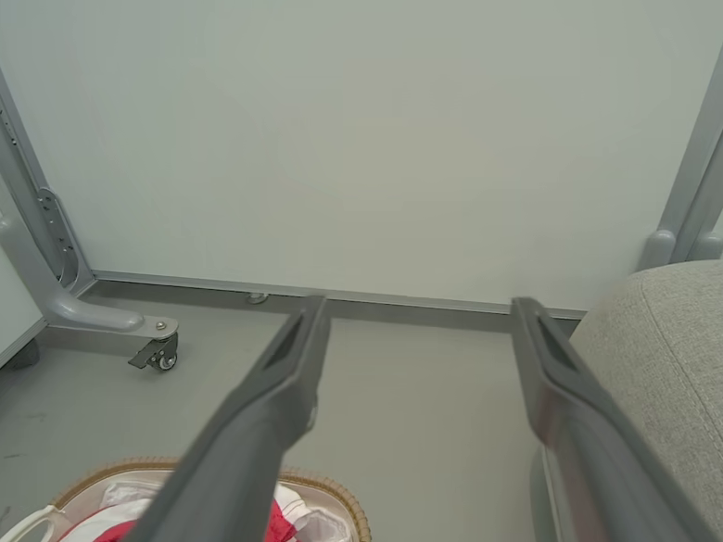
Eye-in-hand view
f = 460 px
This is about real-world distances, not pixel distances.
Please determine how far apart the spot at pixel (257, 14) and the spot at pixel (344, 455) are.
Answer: 22.8 inches
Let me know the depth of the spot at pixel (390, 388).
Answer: 27.9 inches
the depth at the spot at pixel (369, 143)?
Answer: 24.9 inches
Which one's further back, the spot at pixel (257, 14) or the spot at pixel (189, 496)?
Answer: The spot at pixel (257, 14)
